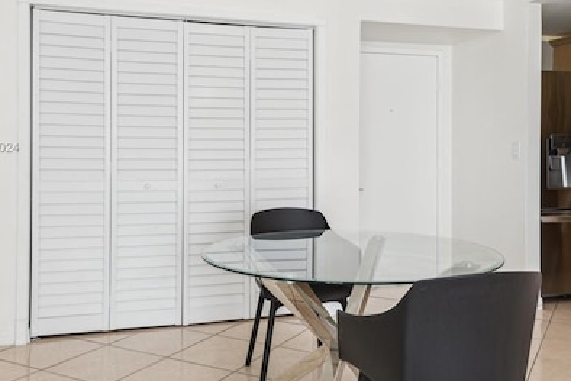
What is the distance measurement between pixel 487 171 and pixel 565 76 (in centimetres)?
90

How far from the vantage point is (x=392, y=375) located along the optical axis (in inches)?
69.4

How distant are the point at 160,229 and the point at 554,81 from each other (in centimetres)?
297

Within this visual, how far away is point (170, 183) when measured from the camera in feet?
12.6

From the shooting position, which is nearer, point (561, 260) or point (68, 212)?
point (68, 212)

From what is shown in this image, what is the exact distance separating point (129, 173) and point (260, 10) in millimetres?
1319

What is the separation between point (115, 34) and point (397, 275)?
2.49m

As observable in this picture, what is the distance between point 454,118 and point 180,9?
248 cm

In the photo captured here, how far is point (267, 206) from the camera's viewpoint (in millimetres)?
4059

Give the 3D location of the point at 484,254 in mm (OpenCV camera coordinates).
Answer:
(796, 253, 2456)

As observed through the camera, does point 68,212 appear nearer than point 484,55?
Yes

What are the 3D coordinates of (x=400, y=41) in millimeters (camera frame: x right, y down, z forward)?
(928, -1201, 4845)

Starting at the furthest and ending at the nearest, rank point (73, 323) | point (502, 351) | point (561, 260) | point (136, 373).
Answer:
point (561, 260), point (73, 323), point (136, 373), point (502, 351)

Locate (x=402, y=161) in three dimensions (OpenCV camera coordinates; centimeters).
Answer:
(96, -24, 501)

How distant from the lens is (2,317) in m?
3.56

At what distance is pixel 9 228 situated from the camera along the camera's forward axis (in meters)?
3.51

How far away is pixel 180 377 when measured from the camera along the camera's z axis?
10.1 feet

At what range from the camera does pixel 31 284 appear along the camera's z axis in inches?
143

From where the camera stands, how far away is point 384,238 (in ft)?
9.79

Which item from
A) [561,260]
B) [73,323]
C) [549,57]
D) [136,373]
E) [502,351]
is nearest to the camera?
[502,351]

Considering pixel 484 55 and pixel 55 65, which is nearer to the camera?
pixel 55 65

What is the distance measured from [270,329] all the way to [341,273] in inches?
39.2

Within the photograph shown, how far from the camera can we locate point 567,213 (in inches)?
175
